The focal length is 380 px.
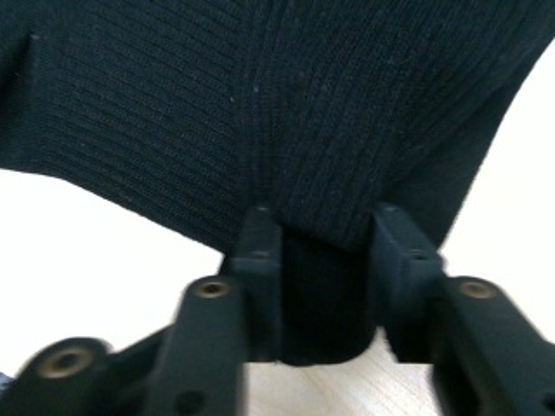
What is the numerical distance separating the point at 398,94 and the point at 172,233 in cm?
7.2

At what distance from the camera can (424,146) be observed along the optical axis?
9.3 cm

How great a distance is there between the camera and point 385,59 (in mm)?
90

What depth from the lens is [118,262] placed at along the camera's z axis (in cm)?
12.8

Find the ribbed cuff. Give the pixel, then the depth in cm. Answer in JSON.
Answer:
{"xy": [254, 104], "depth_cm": 9.6}

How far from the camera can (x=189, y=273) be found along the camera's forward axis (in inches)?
4.89

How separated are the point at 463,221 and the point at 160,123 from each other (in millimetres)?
89

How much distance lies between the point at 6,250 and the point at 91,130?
0.212 feet

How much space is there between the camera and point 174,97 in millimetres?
98

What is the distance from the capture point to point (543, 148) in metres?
0.109

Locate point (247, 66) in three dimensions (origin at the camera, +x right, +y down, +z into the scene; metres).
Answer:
(-0.008, -0.036, 0.095)

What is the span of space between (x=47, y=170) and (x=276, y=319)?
0.266ft

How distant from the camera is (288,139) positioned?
0.313 ft

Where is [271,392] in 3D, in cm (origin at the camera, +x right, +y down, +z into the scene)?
(-0.2, 6.4, 12.9)

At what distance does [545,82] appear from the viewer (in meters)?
0.106
